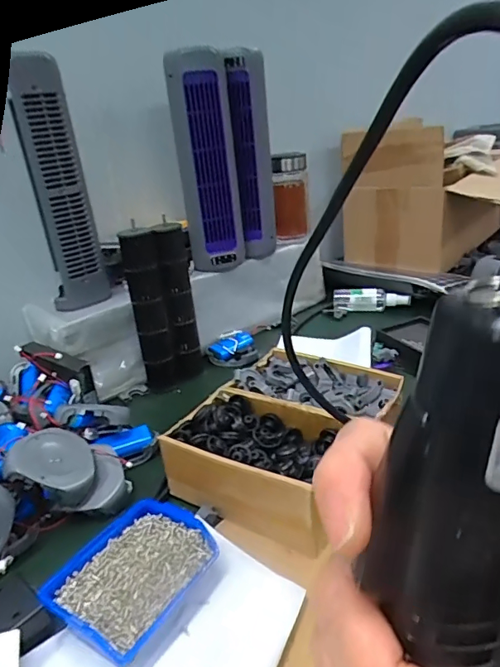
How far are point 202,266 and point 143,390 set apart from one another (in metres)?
0.214

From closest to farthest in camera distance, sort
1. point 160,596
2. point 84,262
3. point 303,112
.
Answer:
point 160,596
point 84,262
point 303,112

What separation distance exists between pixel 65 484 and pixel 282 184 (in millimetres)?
605

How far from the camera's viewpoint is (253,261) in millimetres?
813

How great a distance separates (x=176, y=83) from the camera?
0.660 m

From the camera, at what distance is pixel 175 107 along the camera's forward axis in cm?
68.1

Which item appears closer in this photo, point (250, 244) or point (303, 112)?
point (250, 244)

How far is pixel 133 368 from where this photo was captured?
2.273ft

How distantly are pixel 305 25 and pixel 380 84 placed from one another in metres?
0.156

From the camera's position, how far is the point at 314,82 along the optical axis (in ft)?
3.027

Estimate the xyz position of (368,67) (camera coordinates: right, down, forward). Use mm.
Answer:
(187, -418, 775)

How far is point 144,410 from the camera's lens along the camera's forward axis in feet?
2.206

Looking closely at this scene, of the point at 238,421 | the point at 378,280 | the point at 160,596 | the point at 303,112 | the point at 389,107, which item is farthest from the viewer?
the point at 303,112

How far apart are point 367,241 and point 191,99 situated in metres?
0.537

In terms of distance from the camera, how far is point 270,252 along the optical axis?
32.49 inches

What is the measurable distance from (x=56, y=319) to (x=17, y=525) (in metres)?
0.278

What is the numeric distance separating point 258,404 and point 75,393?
0.761ft

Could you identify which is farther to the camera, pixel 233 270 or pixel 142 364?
pixel 233 270

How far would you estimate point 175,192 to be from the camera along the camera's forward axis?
784 mm

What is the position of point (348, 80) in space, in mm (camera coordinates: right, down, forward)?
(172, -440, 858)

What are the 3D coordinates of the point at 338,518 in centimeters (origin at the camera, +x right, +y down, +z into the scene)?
(2.2, 4.6, 12.3)

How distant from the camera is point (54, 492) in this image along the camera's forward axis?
44.6 centimetres

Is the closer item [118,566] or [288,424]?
[118,566]
